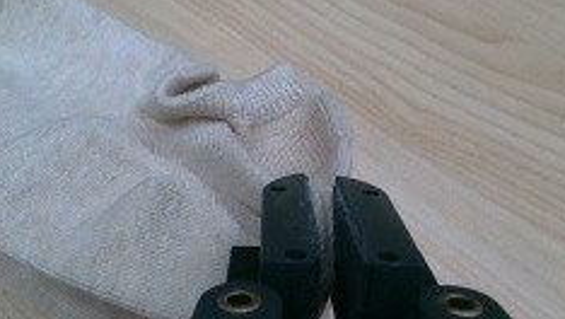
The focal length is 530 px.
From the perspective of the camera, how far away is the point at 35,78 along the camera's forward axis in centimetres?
14.1

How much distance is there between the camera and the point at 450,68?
8.19 inches

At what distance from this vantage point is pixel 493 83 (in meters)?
0.205

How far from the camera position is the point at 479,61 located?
212 millimetres

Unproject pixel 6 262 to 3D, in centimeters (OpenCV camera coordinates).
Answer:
(-7.1, 2.6, 13.1)

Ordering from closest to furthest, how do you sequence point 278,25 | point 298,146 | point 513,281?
point 298,146, point 513,281, point 278,25

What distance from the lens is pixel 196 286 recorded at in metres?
0.092

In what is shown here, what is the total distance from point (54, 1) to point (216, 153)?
9.1 centimetres

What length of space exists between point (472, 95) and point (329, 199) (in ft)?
0.387

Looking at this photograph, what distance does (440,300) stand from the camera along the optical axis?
0.223 feet

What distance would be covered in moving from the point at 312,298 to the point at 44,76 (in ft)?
0.348

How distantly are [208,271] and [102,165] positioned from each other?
0.034 meters

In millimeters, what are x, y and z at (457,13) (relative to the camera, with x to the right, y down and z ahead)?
(75, -62, 232)

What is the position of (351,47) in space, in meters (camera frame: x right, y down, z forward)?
(0.027, -0.044, 0.211)

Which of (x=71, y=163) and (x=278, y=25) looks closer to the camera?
(x=71, y=163)

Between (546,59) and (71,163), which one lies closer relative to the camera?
(71,163)

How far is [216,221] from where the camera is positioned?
99 mm

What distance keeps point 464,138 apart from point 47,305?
14.2cm

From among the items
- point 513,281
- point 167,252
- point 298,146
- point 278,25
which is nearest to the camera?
point 167,252

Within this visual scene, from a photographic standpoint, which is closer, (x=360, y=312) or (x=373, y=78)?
(x=360, y=312)

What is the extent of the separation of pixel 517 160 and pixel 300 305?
0.440 feet

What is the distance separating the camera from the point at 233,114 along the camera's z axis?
0.373 feet

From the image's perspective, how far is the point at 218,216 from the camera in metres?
0.100
